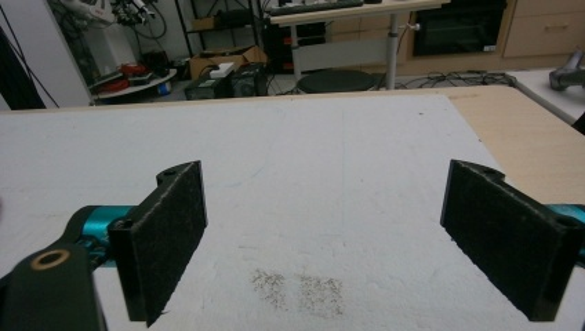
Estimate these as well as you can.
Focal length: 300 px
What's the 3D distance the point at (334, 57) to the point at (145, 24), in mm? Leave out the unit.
2197
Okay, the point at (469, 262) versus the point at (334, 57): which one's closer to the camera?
point at (469, 262)
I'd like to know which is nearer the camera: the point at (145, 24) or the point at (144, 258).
point at (144, 258)
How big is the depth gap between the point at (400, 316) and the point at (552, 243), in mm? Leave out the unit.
87
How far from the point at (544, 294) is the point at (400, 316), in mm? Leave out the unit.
96
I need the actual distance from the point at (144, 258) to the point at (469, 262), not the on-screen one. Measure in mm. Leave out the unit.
178
